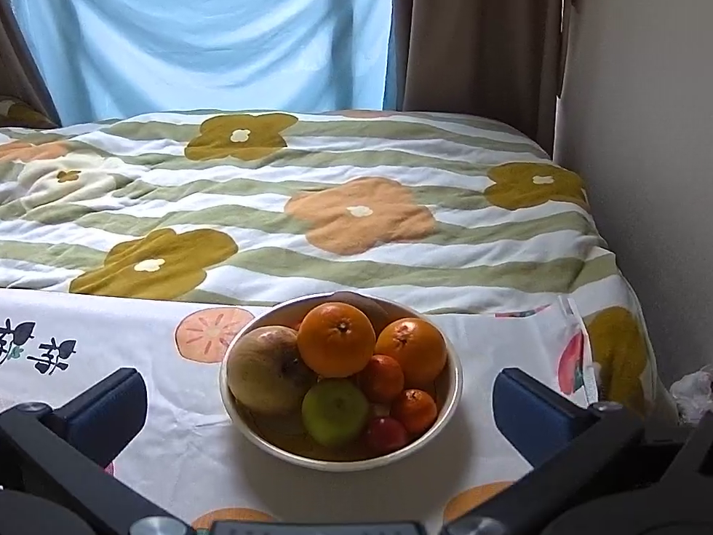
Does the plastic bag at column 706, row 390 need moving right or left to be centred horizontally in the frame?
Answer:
Left.
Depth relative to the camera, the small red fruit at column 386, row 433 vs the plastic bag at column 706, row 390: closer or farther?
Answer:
Closer.
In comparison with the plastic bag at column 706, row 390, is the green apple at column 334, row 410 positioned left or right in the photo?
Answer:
Left.
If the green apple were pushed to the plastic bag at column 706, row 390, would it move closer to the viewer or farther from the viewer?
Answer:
Farther.
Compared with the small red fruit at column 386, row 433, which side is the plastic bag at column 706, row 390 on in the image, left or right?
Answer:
Right.
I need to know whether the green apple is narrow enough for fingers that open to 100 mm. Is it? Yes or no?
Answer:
Yes.
